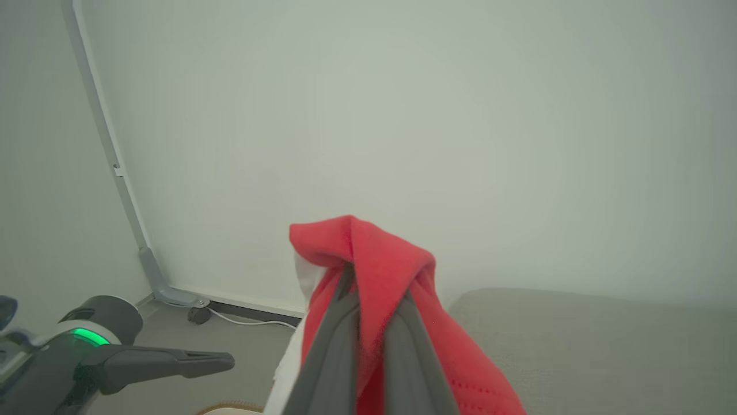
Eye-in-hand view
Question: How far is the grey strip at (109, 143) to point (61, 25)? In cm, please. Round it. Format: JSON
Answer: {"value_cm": 29}

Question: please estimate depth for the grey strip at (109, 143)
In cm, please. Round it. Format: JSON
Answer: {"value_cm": 74}

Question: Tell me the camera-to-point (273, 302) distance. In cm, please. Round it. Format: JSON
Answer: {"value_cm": 88}

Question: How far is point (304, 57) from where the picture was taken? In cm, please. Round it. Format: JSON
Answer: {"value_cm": 57}

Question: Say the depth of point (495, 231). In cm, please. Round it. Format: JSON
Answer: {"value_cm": 61}

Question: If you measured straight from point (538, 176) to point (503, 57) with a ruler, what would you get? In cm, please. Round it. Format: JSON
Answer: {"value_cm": 23}

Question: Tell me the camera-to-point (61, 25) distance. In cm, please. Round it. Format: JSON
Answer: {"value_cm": 60}

